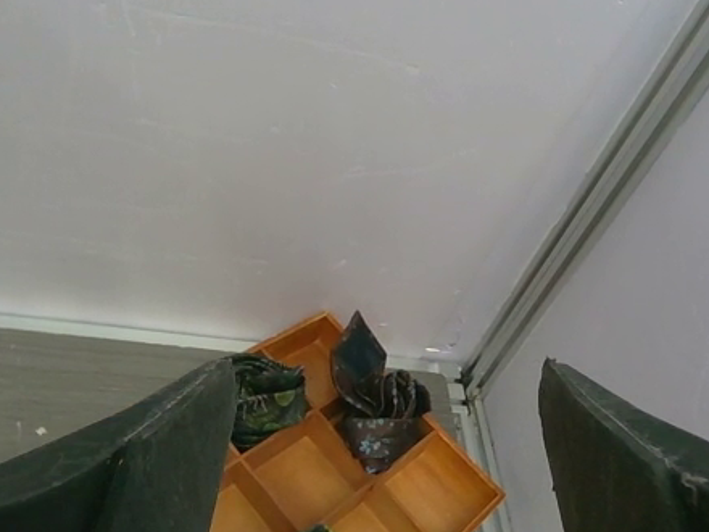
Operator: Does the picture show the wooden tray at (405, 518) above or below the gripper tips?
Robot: below
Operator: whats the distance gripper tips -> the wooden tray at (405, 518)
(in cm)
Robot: 42.9
